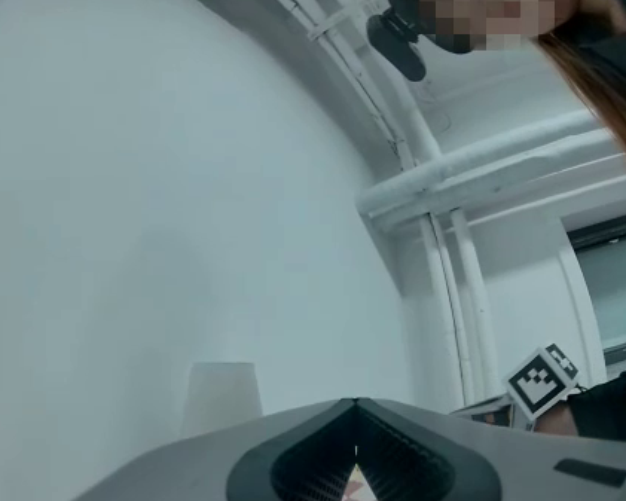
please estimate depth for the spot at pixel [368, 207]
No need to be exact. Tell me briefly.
Relative to the camera, the spot at pixel [368, 207] sits at a depth of 1.29 m.
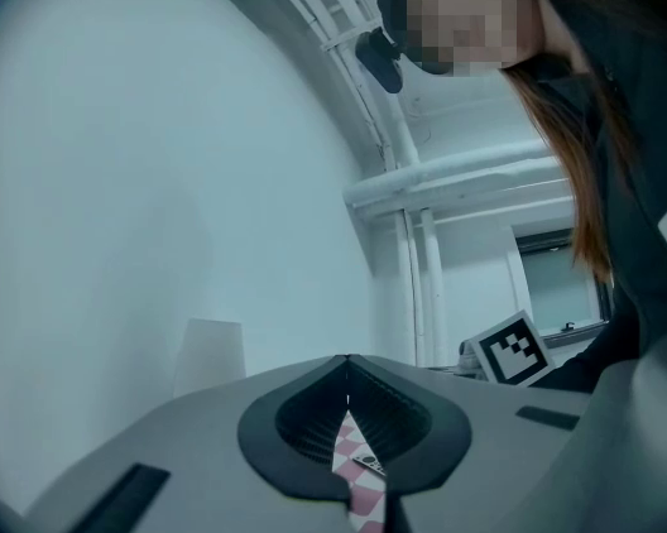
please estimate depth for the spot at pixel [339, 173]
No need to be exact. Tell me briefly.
Relative to the camera, the spot at pixel [339, 173] sits at a depth of 1.25 m.
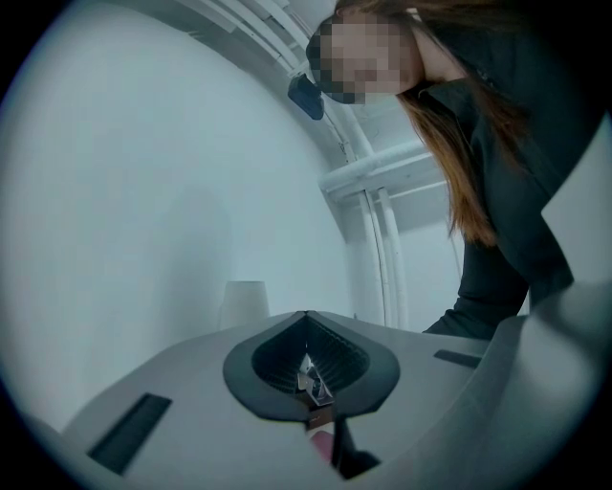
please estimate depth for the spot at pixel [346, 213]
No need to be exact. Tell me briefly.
Relative to the camera, the spot at pixel [346, 213] sits at a depth of 1.60 m.
